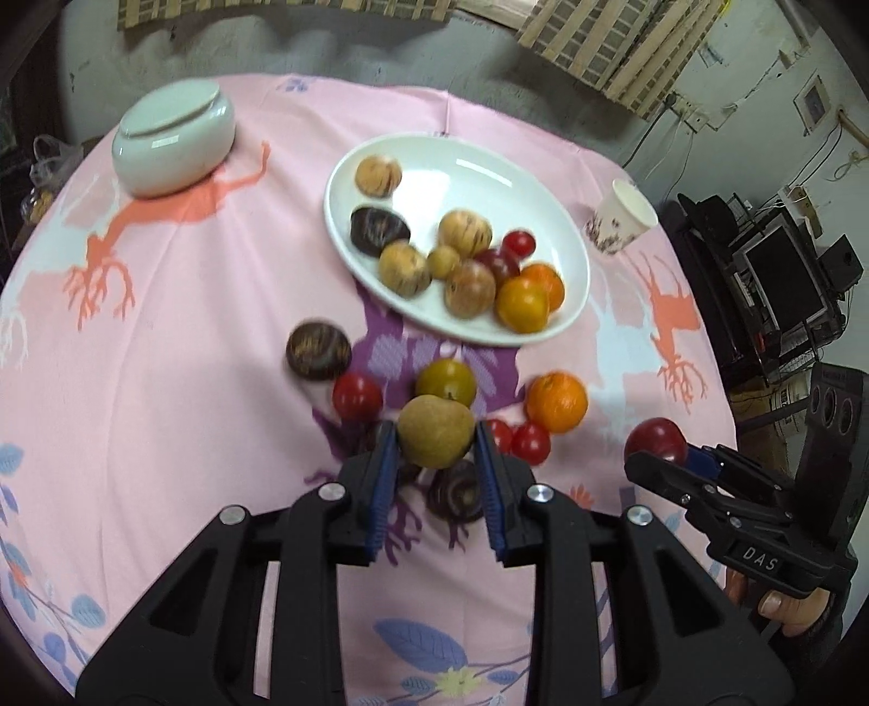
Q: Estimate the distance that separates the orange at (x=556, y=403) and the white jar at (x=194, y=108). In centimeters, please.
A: 38
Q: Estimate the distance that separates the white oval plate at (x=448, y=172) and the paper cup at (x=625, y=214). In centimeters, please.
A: 20
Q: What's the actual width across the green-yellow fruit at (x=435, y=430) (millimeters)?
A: 27
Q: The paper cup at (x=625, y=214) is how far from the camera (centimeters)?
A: 30
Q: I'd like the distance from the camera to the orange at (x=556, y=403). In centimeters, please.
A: 22
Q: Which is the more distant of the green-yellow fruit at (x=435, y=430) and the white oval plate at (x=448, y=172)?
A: white oval plate
